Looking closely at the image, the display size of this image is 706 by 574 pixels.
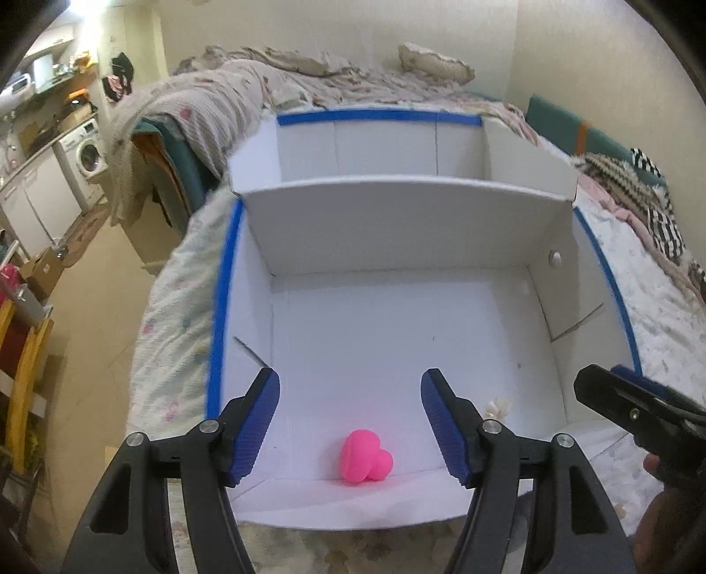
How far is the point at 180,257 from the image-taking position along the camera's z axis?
324 mm

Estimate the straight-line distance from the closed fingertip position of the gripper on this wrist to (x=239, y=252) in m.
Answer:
0.12

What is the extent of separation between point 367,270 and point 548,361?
9.50 inches

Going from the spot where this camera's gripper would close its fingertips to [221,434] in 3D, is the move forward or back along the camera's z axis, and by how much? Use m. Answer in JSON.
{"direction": "back", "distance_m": 0.060}

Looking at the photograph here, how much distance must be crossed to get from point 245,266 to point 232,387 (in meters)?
0.10

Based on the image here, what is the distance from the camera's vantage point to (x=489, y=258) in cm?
29.0

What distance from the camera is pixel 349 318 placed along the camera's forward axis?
278 millimetres

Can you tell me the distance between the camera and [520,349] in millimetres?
258

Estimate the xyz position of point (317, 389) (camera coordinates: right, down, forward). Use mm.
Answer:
(-31, 83, 244)

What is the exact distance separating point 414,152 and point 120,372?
1.15 metres

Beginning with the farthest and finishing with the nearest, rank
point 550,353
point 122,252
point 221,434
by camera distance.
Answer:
point 122,252, point 550,353, point 221,434

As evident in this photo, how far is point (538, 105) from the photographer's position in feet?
2.95

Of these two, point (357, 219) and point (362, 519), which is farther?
point (357, 219)

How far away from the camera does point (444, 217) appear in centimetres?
23.4

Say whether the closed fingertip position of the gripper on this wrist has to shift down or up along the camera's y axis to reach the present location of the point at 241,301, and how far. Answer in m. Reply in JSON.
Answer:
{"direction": "up", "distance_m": 0.035}

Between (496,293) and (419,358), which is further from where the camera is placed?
(496,293)

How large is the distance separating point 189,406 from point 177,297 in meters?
0.14

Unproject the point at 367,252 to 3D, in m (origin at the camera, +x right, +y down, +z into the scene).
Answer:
(0.018, -0.050, 0.274)

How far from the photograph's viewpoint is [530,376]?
0.24 metres

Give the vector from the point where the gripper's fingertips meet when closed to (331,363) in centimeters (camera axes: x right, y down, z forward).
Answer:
(-1.8, 2.5, 12.6)

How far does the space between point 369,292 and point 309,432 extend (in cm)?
15.6

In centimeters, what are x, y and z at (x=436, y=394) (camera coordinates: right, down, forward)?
(3.2, 3.5, 9.5)

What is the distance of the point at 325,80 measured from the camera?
1018mm

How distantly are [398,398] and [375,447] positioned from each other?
2.47 inches

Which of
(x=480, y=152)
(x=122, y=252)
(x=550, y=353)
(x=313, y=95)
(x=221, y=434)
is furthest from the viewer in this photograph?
(x=122, y=252)

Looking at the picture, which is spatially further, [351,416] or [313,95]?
[313,95]

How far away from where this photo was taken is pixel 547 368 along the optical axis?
0.806 ft
